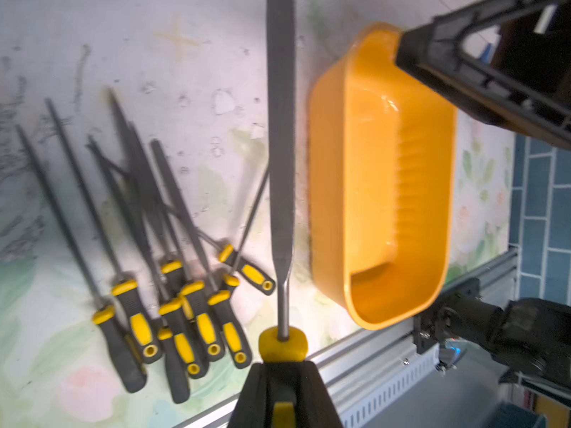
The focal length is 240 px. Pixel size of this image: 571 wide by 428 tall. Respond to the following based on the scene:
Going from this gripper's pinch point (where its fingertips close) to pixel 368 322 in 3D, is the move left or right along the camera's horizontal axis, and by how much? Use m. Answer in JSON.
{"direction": "right", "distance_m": 0.075}

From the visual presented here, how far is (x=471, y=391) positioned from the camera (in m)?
0.49

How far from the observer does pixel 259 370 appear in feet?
0.27

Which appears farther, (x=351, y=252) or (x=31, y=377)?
(x=351, y=252)

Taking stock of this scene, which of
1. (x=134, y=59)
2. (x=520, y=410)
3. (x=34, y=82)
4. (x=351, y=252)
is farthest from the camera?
(x=520, y=410)

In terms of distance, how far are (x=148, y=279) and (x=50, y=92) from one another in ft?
0.42

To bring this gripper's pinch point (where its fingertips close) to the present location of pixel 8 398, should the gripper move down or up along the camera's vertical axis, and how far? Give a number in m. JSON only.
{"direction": "down", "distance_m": 0.055}

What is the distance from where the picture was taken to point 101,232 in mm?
164

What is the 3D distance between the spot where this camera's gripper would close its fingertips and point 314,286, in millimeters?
172

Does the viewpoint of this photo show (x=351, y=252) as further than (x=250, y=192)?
Yes

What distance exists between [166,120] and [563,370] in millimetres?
462

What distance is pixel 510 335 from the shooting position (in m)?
0.30

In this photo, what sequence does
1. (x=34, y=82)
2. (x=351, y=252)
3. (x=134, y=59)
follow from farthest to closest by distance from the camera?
(x=351, y=252) → (x=134, y=59) → (x=34, y=82)

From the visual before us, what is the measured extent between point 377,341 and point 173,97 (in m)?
0.35

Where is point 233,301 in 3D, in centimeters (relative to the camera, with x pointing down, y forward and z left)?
(7.5, 21.5, 4.8)

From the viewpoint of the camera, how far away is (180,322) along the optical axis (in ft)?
0.57

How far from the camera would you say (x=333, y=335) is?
0.28 metres

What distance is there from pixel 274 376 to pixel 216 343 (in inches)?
4.66

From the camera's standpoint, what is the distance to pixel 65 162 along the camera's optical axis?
152 mm

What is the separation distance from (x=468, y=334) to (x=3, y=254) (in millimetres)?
509

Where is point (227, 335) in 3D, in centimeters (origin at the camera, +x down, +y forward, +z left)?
(8.9, 18.4, 4.5)

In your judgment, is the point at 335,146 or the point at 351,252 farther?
the point at 351,252

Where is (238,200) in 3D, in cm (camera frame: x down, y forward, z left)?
(-1.0, 21.1, 4.1)

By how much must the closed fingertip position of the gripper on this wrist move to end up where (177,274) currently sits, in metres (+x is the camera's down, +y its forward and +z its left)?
(-0.010, 0.089, 0.083)

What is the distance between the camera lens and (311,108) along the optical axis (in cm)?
23.4

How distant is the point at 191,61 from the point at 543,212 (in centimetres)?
70.8

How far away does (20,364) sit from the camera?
0.15 metres
